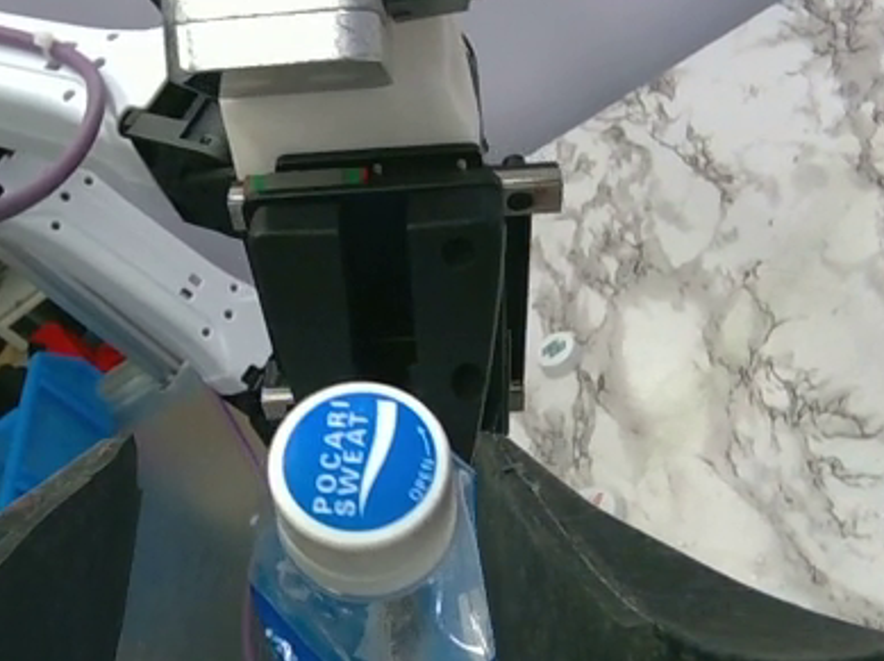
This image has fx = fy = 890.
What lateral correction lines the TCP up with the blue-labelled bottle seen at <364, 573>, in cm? 1.0 to the right
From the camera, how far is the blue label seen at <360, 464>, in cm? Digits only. 14.1
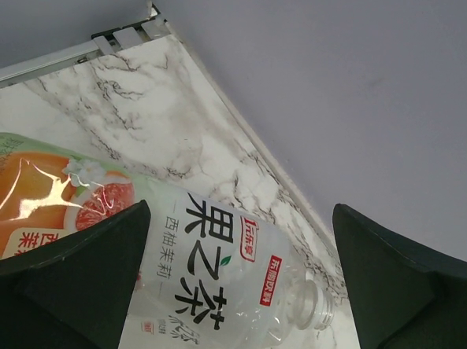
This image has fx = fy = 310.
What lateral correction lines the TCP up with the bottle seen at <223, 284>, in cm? 0.9 to the left
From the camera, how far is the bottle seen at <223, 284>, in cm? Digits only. 15.7
